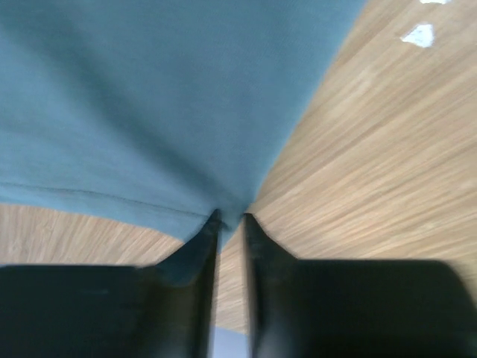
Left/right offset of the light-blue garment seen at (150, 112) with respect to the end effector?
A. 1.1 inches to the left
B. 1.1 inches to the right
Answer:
A
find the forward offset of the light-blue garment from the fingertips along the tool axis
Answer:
0.2 inches.
